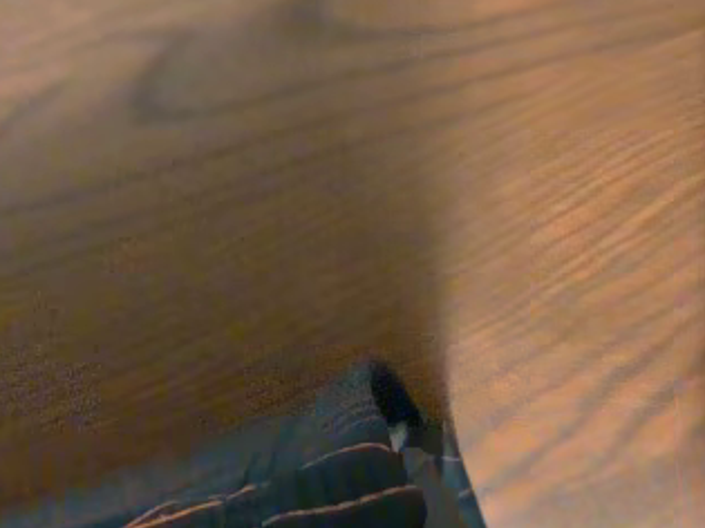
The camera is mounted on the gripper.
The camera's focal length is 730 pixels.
Input: Q: distance between the spot at pixel column 531, row 41 and the spot at pixel column 627, row 70, in cm?
Output: That's roughly 5.1 centimeters.
Input: Estimate, in the real 3D scene, the distance from the spot at pixel column 665, row 108 to the spot at pixel column 513, row 426. Measure in cm.
Output: Estimated: 17.7 centimeters.
Input: How far does the spot at pixel column 531, row 41 lie from the point of view of this shot, in cm?
Output: Maybe 36.6 centimeters.
